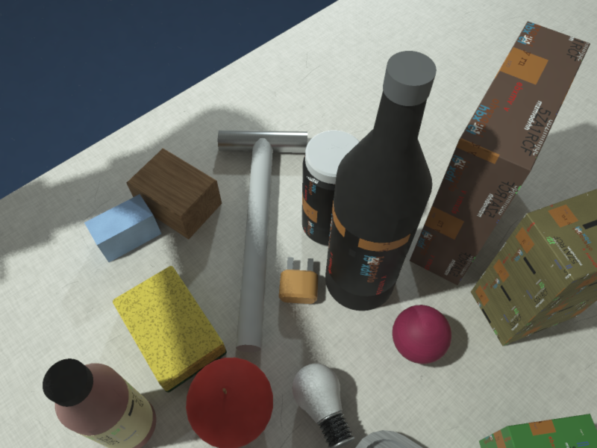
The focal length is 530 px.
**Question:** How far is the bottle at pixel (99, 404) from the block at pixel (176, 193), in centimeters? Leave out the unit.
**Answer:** 25.3

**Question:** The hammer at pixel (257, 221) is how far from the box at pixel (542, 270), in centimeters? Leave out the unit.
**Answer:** 29.3

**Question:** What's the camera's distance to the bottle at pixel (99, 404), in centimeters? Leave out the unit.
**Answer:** 38.2

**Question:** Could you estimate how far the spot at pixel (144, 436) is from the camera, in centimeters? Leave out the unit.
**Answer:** 47.5

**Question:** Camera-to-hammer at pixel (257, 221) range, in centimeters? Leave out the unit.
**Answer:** 58.3

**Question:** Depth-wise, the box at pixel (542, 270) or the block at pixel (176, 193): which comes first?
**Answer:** box

